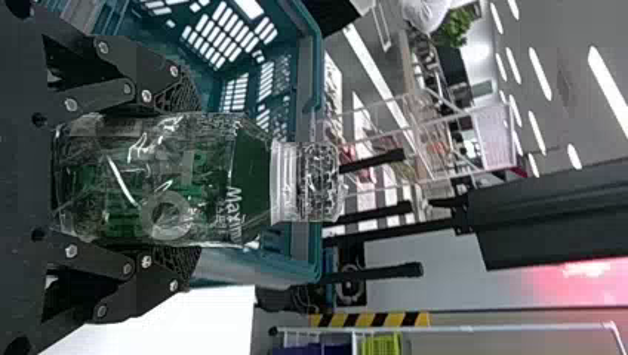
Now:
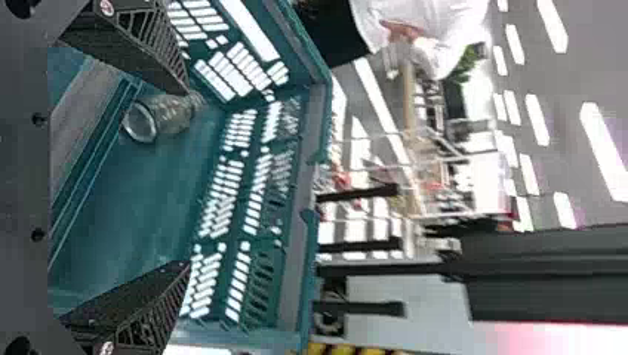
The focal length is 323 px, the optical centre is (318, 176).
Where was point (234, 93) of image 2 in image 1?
[224, 59]
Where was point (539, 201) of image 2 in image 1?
[545, 158]
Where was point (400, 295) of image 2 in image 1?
[415, 255]
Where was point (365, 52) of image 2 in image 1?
[354, 16]
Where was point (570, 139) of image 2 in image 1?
[575, 89]
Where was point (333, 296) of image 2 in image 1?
[351, 268]
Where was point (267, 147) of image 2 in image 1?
[263, 104]
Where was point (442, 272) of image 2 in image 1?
[453, 226]
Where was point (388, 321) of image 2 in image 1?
[407, 283]
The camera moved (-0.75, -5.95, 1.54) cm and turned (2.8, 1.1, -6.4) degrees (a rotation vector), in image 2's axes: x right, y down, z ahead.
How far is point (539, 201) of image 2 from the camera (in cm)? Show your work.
Match in image 1: (545, 158)
Lens distortion: small
With the camera's turn undone = (545, 158) rotated by (-2.8, -1.1, 6.4) degrees = (536, 199)
Parallax in x = 536 - 539 = -3 px, too small to triangulate
Depth by eye: about 578.9 cm
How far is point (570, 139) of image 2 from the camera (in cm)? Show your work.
Match in image 1: (575, 89)
Lens distortion: small
With the camera's turn undone = (575, 89) rotated by (-2.8, -1.1, 6.4) degrees = (570, 135)
Parallax in y = 135 - 139 = -4 px, too small to triangulate
Depth by eye: about 440.0 cm
